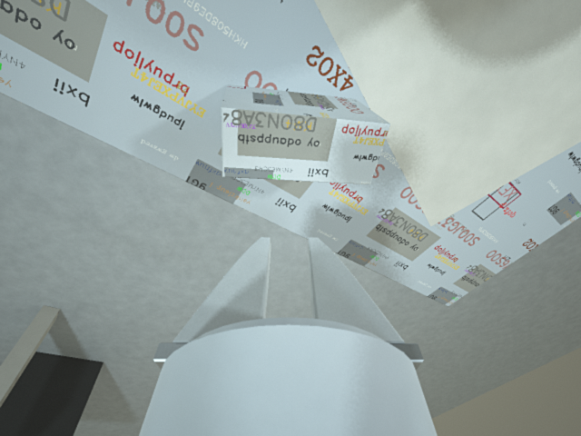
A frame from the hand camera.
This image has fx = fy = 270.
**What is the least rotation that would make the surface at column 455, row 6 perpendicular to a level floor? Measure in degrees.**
90°.

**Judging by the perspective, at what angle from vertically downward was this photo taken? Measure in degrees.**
37°.

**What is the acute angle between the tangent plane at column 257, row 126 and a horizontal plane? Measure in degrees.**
0°.

